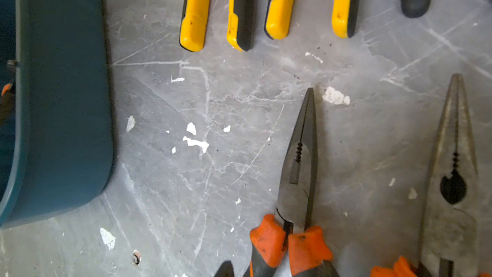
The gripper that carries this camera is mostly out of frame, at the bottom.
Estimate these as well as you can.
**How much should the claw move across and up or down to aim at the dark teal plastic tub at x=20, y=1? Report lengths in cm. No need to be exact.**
16 centimetres to the left and 9 centimetres up

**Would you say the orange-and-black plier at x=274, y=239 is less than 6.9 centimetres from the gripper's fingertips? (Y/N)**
Y

